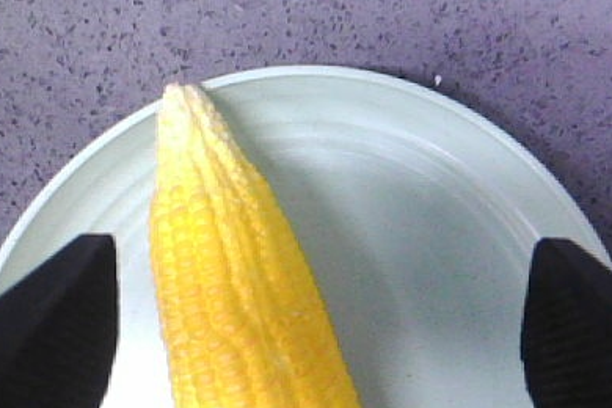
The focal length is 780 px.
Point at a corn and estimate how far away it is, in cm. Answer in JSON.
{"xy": [269, 407], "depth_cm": 19.5}
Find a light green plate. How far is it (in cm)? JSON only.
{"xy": [418, 209], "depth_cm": 24.3}
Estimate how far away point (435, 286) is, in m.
0.241
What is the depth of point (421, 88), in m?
0.236
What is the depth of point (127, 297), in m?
0.236
